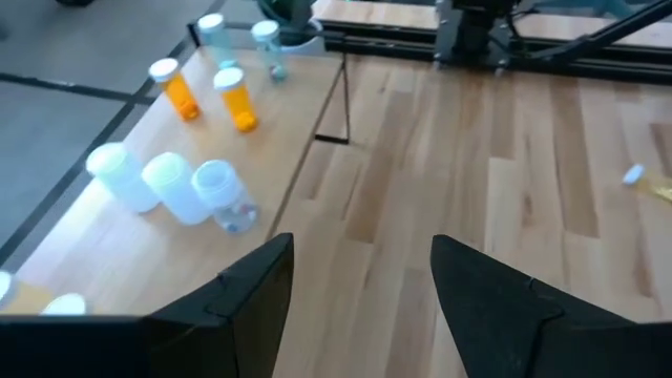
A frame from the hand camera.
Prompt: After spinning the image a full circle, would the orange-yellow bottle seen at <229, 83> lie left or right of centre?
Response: Left

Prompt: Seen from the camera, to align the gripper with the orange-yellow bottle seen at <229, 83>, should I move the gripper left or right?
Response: Left

